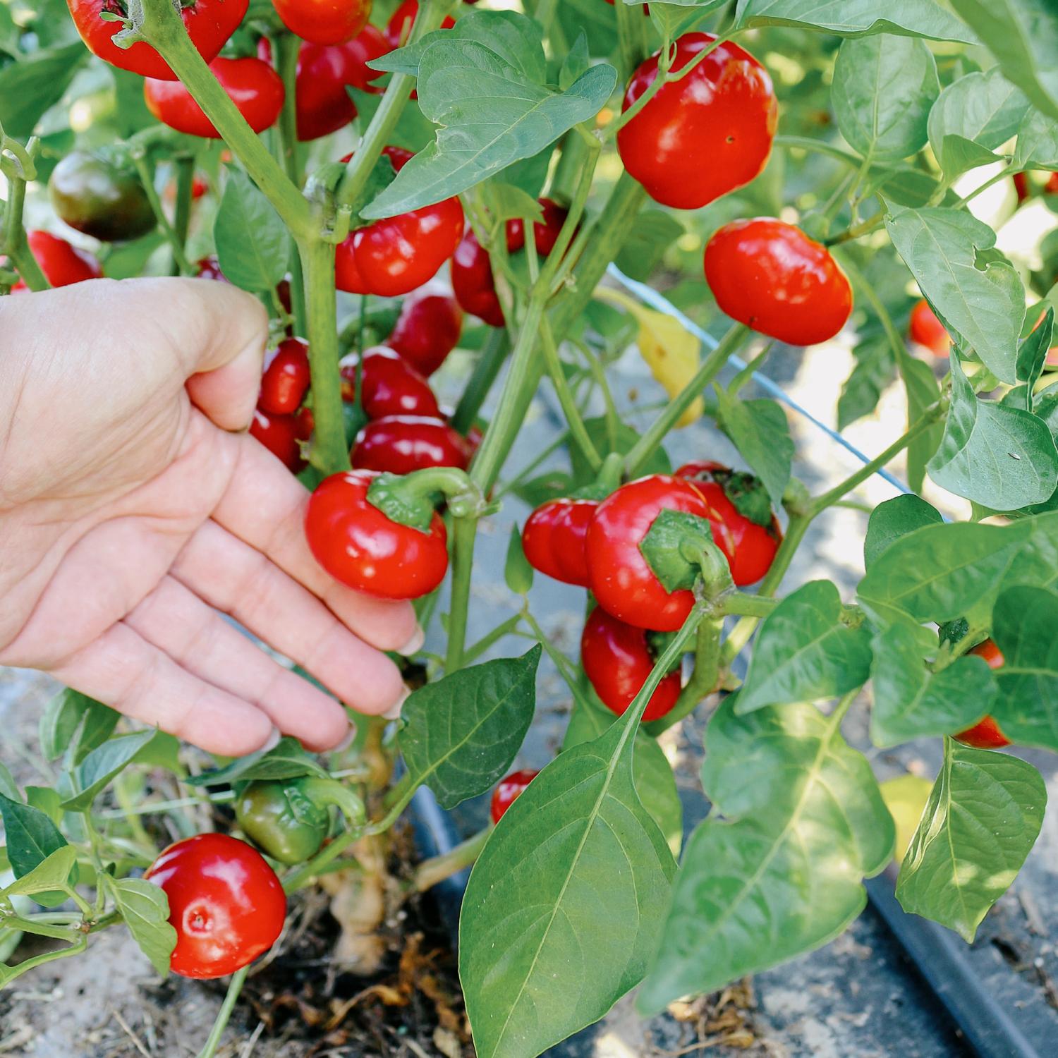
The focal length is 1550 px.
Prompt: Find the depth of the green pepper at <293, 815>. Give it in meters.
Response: 0.470 meters

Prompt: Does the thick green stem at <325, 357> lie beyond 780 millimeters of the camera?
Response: no

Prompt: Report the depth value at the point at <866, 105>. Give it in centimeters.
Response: 41.3 centimeters

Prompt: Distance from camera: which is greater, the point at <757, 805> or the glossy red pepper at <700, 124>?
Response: the glossy red pepper at <700, 124>

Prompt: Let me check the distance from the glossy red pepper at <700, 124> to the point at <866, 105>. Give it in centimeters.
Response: 4.5 centimeters

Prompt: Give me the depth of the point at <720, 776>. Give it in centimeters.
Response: 33.1 centimeters

